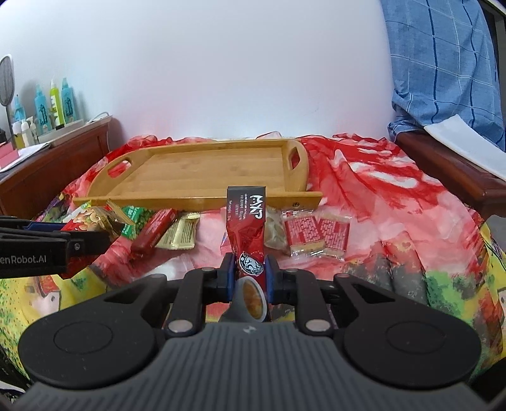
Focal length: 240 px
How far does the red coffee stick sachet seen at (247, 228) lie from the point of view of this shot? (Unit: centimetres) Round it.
around 16 cm

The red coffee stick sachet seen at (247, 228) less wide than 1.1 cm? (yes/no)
no

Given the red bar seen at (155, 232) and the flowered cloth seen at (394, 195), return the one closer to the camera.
the red bar

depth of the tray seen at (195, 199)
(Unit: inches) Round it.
around 11 in

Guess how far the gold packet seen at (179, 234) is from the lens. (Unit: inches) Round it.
around 10 in

